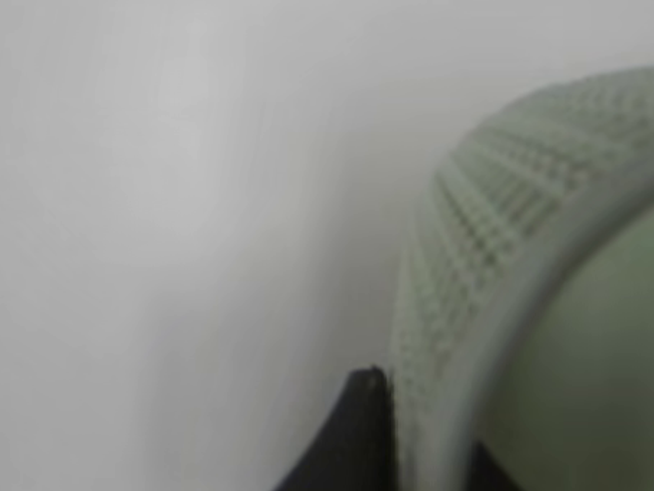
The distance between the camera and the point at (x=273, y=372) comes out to 21.4 cm.
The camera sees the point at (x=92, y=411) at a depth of 21.3 cm.
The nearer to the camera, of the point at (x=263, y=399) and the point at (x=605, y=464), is the point at (x=605, y=464).
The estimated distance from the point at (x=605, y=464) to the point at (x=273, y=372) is 9.6 cm.
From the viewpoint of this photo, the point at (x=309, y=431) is 21.8 cm away.
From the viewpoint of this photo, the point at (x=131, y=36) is 19.8 cm away.
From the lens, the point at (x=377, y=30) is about 20.0 cm away.
